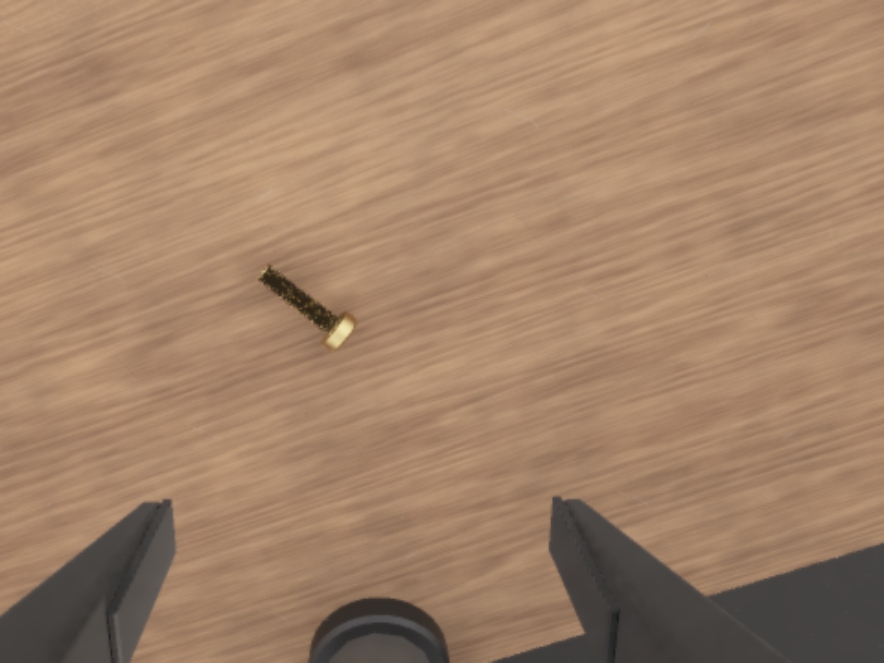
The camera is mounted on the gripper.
What three-part shift, in the hand's frame, reaches the surface at (743,188)? I need it in metres. Format: JSON Use signs: + is right and up and forward.
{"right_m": 0.203, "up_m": 0.037, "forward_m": 0.276}
Need the left-right offset of the bolt wrt the fingertips. I need it in metres. Format: JSON Count right as positive.
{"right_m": -0.027}
Say whether the arm needs to shift left or right to align with the surface at (824,334). Format: JSON
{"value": "right"}
How far does the TCP still need to travel forward to reach the level of the bolt? I need it in metres. Format: JSON
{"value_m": 0.262}
